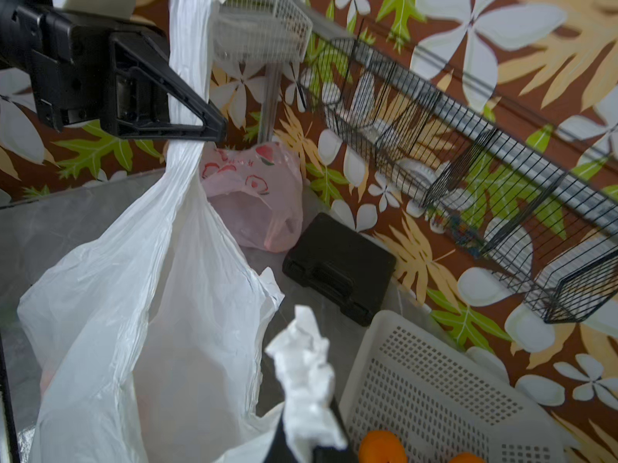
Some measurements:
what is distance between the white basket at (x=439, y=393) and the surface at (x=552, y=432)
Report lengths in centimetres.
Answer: 17.0
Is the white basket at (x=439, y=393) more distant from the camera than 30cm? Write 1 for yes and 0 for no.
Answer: 1
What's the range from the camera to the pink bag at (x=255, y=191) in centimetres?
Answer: 57.2
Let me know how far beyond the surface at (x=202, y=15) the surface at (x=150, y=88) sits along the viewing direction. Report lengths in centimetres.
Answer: 3.2
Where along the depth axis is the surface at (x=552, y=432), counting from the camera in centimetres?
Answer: 43.8
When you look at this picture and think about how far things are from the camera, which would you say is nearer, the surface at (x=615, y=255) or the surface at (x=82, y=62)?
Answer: surface at (x=82, y=62)
